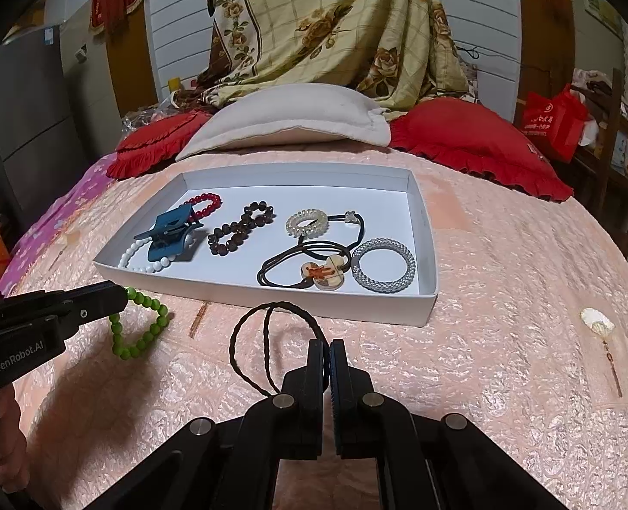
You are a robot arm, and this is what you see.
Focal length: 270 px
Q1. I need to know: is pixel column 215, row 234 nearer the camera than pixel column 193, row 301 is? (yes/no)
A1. no

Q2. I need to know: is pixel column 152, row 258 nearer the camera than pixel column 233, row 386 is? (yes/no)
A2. no

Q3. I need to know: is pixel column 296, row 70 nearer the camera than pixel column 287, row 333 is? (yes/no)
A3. no

